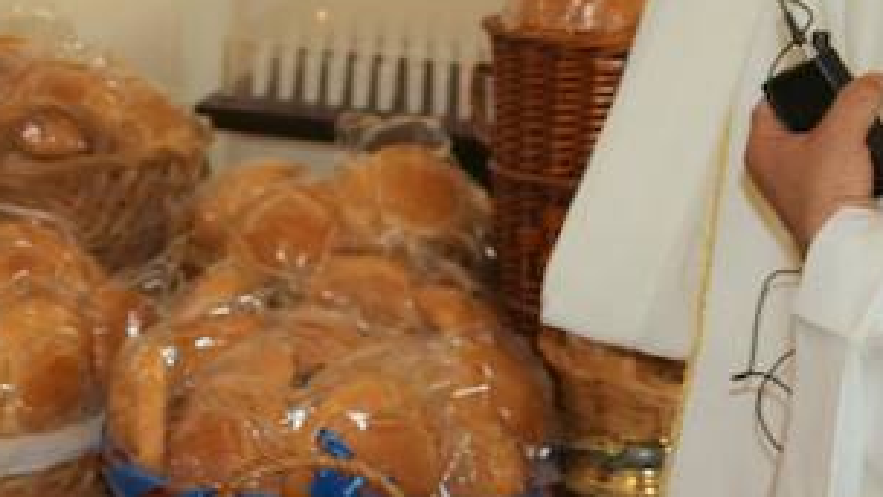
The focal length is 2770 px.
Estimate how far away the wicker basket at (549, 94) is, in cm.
337.7
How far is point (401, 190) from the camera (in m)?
3.53
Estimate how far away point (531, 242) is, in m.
3.43
